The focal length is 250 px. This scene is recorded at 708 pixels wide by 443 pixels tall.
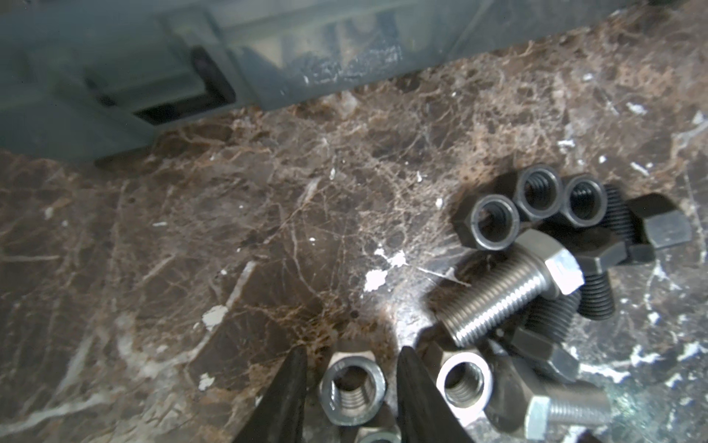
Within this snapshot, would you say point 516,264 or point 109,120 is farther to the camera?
point 516,264

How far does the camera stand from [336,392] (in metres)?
0.094

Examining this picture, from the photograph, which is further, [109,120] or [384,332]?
[384,332]

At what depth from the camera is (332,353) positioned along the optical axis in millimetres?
95

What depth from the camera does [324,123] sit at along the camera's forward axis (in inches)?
4.00

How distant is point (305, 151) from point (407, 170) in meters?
0.043

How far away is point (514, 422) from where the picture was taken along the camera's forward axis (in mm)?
87

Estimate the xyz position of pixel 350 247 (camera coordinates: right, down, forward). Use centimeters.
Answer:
(0.0, 1.1, 10.2)

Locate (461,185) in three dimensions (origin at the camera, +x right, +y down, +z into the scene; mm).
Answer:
(47, -14, 108)

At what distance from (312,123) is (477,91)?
7.4 cm

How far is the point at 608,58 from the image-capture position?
118mm

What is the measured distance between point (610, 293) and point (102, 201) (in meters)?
0.199

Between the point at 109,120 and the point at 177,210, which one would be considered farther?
the point at 177,210

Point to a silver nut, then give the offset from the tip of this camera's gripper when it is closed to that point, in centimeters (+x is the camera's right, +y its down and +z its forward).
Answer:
(352, 387), offset (0.1, 1.2, 0.7)

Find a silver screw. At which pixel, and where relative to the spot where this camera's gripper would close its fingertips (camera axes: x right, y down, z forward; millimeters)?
(509,292), offset (59, -26, -2)

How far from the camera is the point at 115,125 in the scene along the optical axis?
7.0cm

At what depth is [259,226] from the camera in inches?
3.86

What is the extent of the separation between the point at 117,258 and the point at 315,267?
0.073 m

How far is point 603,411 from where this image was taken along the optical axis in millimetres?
98

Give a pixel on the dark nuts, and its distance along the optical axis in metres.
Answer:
(540,192), 0.105 metres
